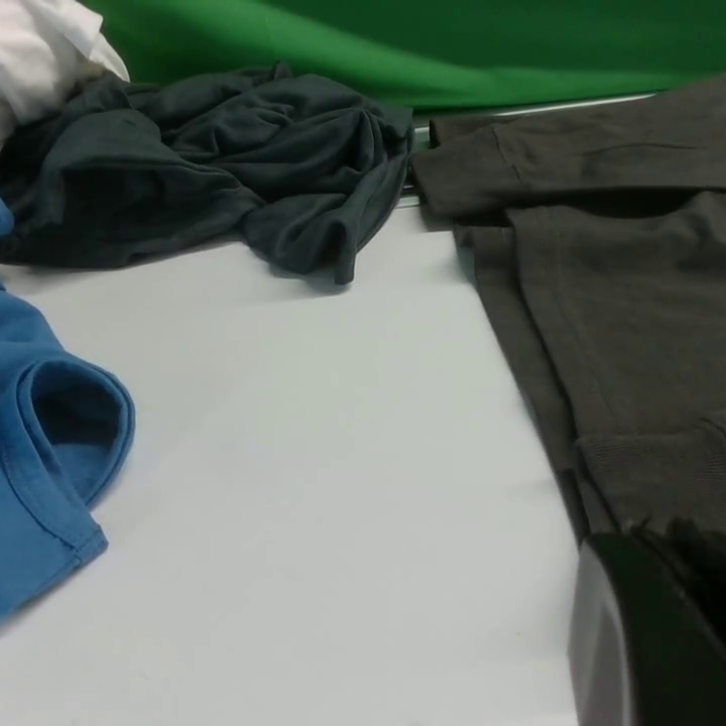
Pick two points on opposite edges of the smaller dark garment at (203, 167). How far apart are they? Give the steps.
Actual size ≈ 23.4 cm
Opposite edges: (0, 155), (402, 179)
Apparent size = √((402 − 0)² + (179 − 155)²) = 403 px
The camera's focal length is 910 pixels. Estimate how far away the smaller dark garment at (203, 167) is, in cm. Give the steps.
Depth = focal length × actual size ÷ apparent size = 910 × 23.4 ÷ 403 = 52.8 cm
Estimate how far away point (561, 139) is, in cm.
57.5
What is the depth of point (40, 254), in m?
0.501
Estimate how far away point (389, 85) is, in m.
0.611
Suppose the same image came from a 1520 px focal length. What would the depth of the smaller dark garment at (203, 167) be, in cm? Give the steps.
Depth = focal length × actual size ÷ apparent size = 1520 × 23.4 ÷ 403 = 88.3 cm
